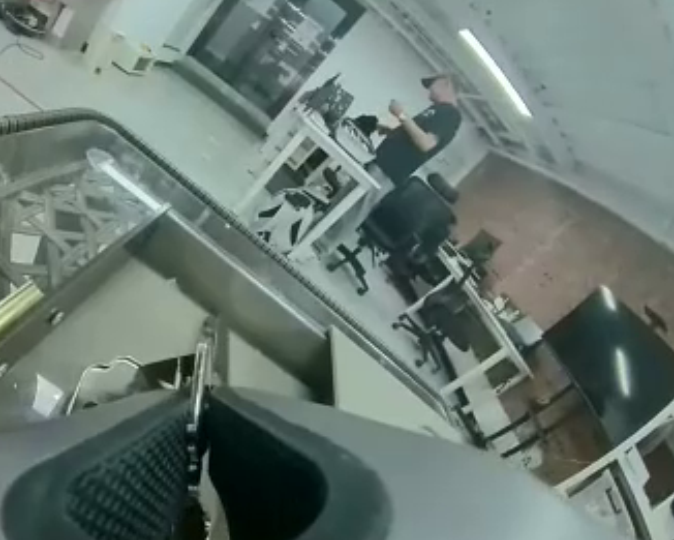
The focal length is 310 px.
Range to the surface at (470, 385)?
It's about 3.5 metres away.
Camera-to-surface at (46, 19) range?
Somewhere near 1.3 metres.
Checking: how far is the surface at (383, 286) from my camera right now?
I'd estimate 3.9 metres.
Need depth of the surface at (462, 32) from the camera.
Roughly 2.9 metres from the viewpoint.
How far into the scene is the surface at (470, 392), counting from the camera?
That's 3.4 metres.
Estimate the camera's range to the surface at (220, 38).
It's 4.0 metres away.
How far is the surface at (437, 63) from where the picture was taken?
About 4.3 metres from the camera.
